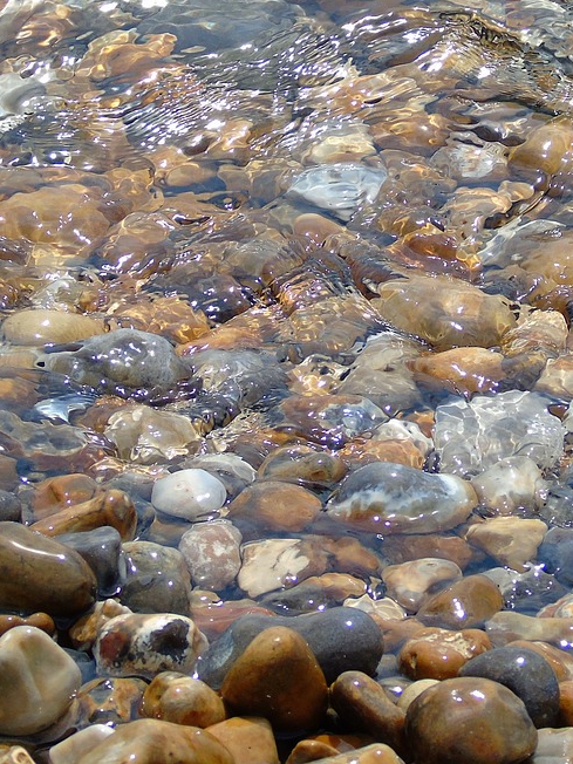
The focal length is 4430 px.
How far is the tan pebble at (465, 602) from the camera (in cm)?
204.1
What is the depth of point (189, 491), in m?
2.108
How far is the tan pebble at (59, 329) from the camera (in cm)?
226.1
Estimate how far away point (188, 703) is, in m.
1.952
